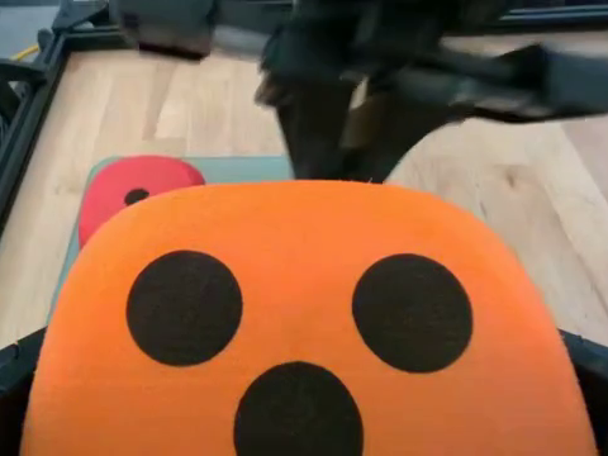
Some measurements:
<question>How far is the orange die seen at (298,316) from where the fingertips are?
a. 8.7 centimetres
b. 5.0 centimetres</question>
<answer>b.</answer>
